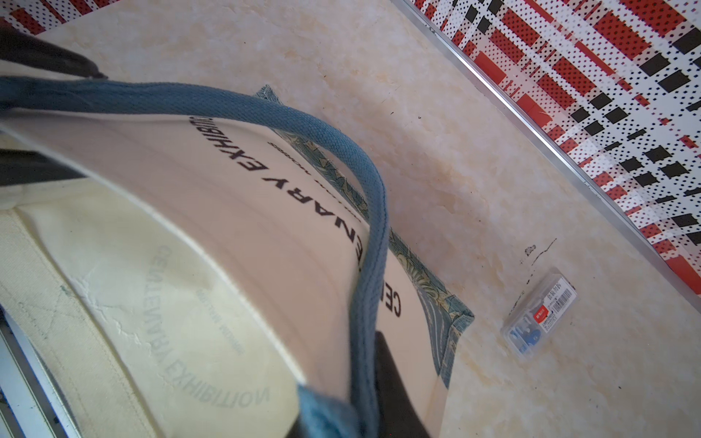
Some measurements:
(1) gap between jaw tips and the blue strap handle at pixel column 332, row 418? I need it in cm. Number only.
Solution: 3.8
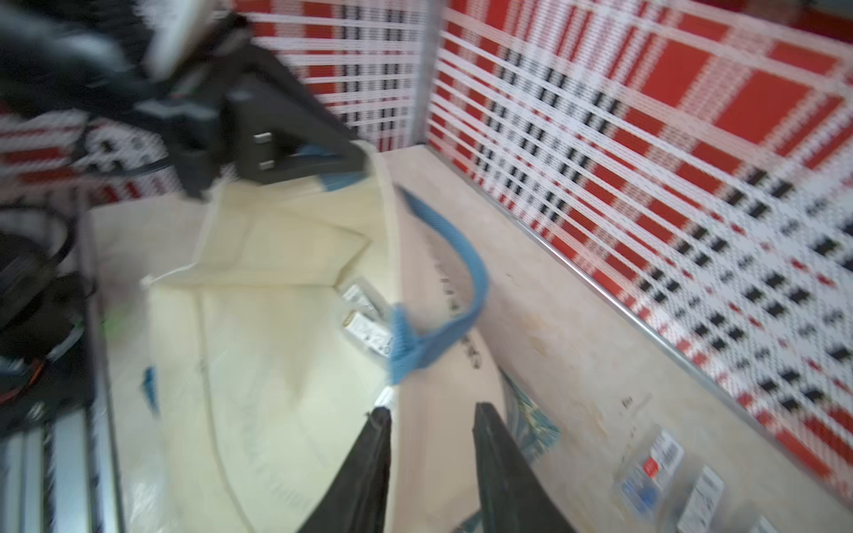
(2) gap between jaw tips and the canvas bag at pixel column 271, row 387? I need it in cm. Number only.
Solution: 28.0
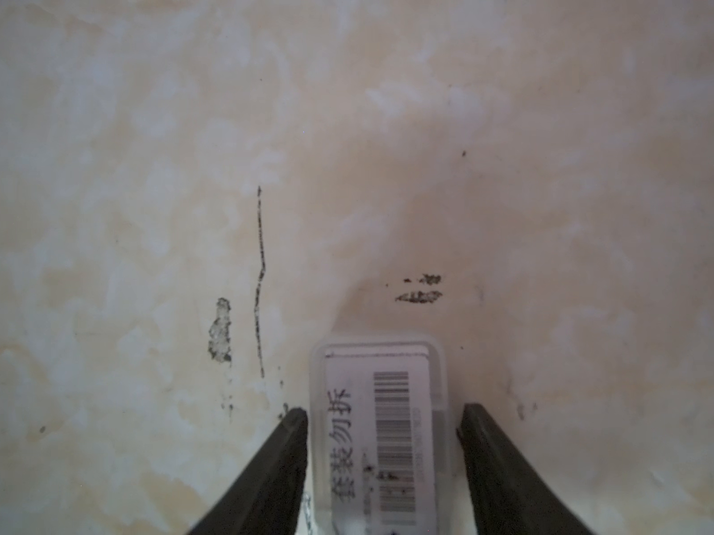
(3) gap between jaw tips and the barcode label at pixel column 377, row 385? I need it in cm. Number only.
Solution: 1.8
